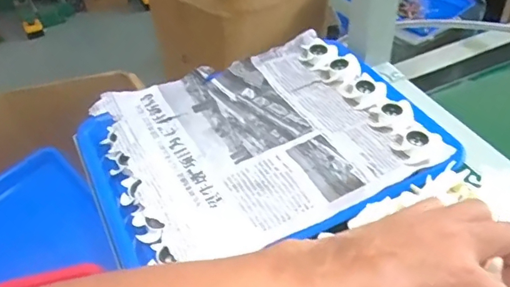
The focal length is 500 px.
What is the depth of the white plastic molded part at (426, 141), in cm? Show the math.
Edges: (408, 125), (439, 163)
Actual size ≈ 4.7 cm
Size in pixels = √((439 - 408)² + (163 - 125)²) = 49 px
Distance = focal length · actual size / size in pixels = 500 · 4.7 / 49 = 48.0 cm
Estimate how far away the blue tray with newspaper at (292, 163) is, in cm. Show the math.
Edges: (114, 251), (461, 143)
Actual size ≈ 37.5 cm
Size in pixels = √((461 - 114)² + (251 - 143)²) = 363 px
Distance = focal length · actual size / size in pixels = 500 · 37.5 / 363 = 51.7 cm
